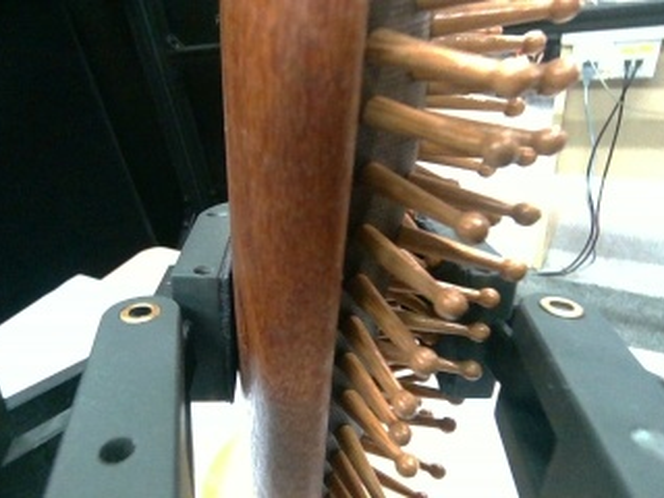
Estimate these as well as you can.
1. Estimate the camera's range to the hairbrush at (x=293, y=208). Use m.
0.060 meters.
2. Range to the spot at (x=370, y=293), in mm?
81 millimeters.
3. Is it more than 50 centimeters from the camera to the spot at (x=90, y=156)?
Yes.
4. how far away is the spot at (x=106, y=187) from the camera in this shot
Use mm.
1207 millimeters.
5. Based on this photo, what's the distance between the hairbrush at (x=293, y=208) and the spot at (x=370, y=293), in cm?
2.7 centimeters.
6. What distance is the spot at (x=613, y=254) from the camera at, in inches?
55.5 inches.
